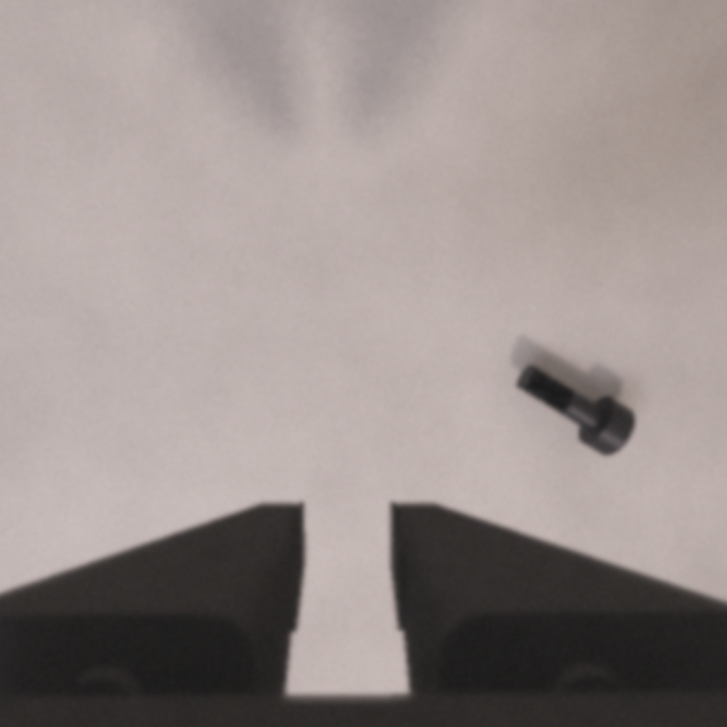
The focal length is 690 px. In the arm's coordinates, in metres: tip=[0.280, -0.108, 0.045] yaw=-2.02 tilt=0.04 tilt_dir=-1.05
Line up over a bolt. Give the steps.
Bolt: pixel (593, 421)
Going straight down, the gripper lands at: (340, 392)
Offset right in the picture ≈ 0.069 m
Offset up in the picture ≈ -0.005 m
Picture right, in the arm's axes = (cos(yaw), sin(yaw)) = (cos(-2.02), sin(-2.02)) = (-0.434, -0.901)
Picture up, in the arm's axes = (-sin(yaw), cos(yaw)) = (0.901, -0.434)
Move = offset right × picture right + offset up × picture up = 0.069 × (-0.434, -0.901) + (-0.005) × (0.901, -0.434) = (-0.034, -0.060) m
Target = tip + move = (0.280, -0.108) + (-0.034, -0.060) = (0.246, -0.168) m
Distance to move = √((-0.034)² + (-0.060)²) = 0.069 m
Lined up to begin with (within 0.02 m)? 0.069 ≥ 0.02, so no
